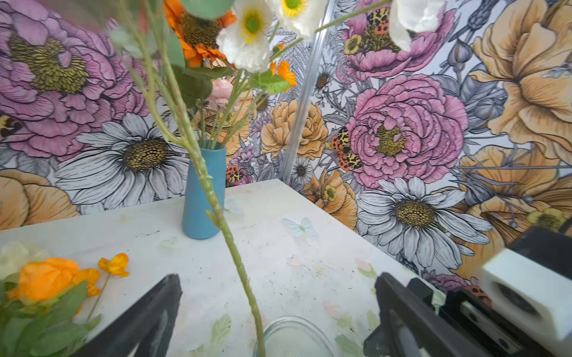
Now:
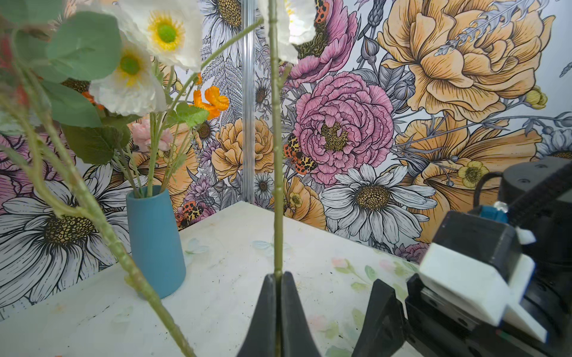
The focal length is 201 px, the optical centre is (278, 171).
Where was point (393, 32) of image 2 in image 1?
[496, 41]
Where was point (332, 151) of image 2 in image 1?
[382, 155]
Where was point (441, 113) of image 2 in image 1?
[527, 145]
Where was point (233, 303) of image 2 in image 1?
[258, 265]
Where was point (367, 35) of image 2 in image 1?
[462, 38]
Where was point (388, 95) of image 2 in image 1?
[466, 110]
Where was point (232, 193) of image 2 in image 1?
[271, 169]
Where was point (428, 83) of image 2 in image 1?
[523, 108]
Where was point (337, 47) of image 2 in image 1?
[420, 45]
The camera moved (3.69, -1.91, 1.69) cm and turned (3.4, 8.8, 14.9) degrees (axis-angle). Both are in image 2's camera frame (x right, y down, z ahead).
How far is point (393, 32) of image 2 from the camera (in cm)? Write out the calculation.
Match in image 1: (496, 41)
Lens distortion: small, but non-square pixels can throw off triangulation
Estimated depth ≈ 54.7 cm
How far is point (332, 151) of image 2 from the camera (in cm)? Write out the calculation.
Match in image 1: (382, 155)
Lens distortion: small
Without the rotation = (382, 155) rotated by (-3.4, -8.8, -14.9) degrees = (340, 147)
Disparity in x = 340 - 332 = 8 px, too small to triangulate
Estimated depth ≈ 70.8 cm
